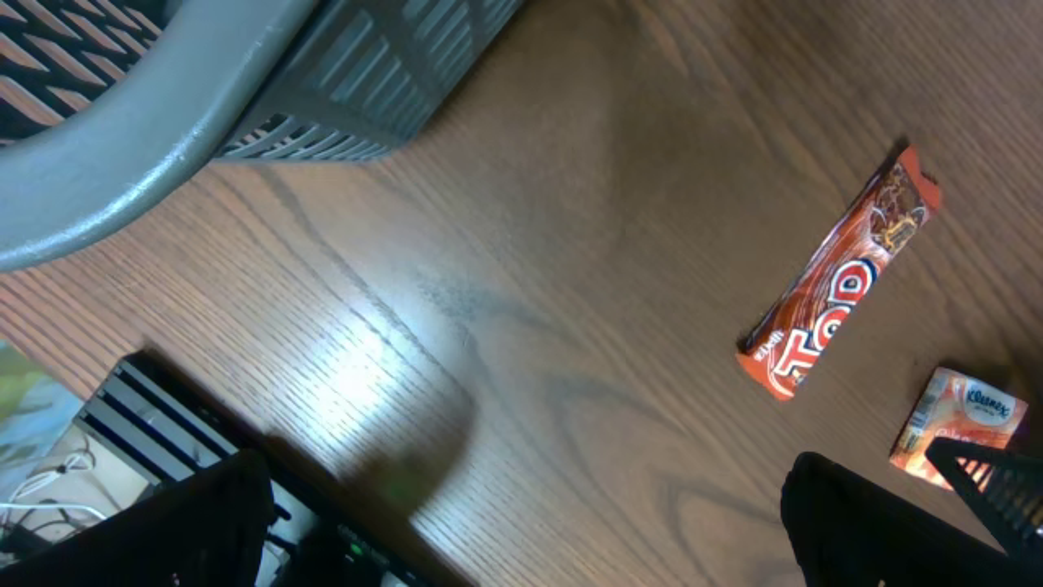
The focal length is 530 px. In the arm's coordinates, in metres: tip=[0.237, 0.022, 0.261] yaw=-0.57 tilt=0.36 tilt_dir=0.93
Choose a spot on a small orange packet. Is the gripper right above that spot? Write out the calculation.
Small orange packet: pixel (965, 410)
Spot straight below the gripper: (513, 303)
Gap right in the picture ≈ 0.311 m
Gap up in the picture ≈ -0.069 m
Picture right, in the arm's axes = (cos(yaw), sin(yaw)) = (cos(-0.57), sin(-0.57)) = (0.842, -0.540)
Picture up, in the arm's axes = (-sin(yaw), cos(yaw)) = (0.540, 0.842)
Move = gap right * picture right + gap up * picture up = 0.311 * (0.842, -0.540) + (-0.069) * (0.540, 0.842) = (0.225, -0.226) m
Target = tip + move = (0.237, 0.022) + (0.225, -0.226) = (0.462, -0.204) m
Distance to move = sqrt(0.225^2 + (-0.226)^2) = 0.319 m
Lined up (within 0.02 m)? 0.319 >= 0.02, so no
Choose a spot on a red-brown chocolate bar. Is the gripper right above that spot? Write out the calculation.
Red-brown chocolate bar: pixel (897, 204)
Spot straight below the gripper: (513, 303)
Gap right in the picture ≈ 0.255 m
Gap up in the picture ≈ 0.071 m
Picture right, in the arm's axes = (cos(yaw), sin(yaw)) = (cos(-0.57), sin(-0.57)) = (0.842, -0.540)
Picture up, in the arm's axes = (-sin(yaw), cos(yaw)) = (0.540, 0.842)
Move = gap right * picture right + gap up * picture up = 0.255 * (0.842, -0.540) + 0.071 * (0.540, 0.842) = (0.253, -0.078) m
Target = tip + move = (0.237, 0.022) + (0.253, -0.078) = (0.490, -0.056) m
Distance to move = sqrt(0.253^2 + (-0.078)^2) = 0.265 m
Lined up (within 0.02 m)? 0.265 >= 0.02, so no
